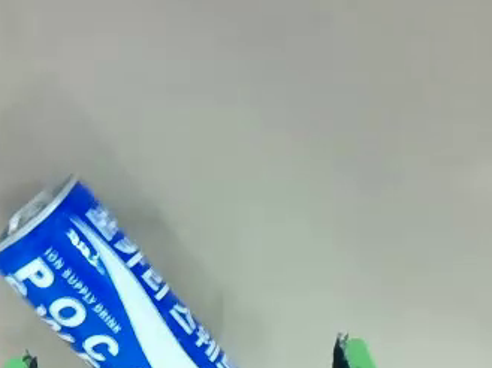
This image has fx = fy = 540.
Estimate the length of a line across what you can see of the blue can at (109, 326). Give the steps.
Actual size ≈ 4.7 cm
Endpoints: (78, 354), (163, 279)
Size in the image = √((163 − 78)² + (354 − 279)²) = 113 px
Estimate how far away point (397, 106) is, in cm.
27.7
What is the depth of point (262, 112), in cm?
26.0
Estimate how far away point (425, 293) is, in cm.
30.5
